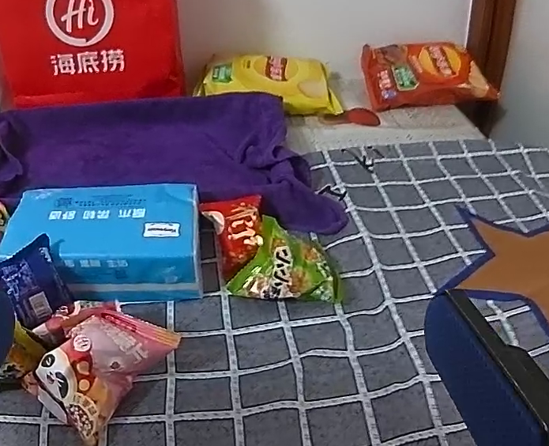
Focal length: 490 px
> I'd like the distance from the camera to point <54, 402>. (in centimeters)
roughly 27.4 cm
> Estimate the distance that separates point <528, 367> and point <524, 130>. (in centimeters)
roughly 68.9 cm
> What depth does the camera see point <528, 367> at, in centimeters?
roughly 8.0 cm
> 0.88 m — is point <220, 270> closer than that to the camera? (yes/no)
yes
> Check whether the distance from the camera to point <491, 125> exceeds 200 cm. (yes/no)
no
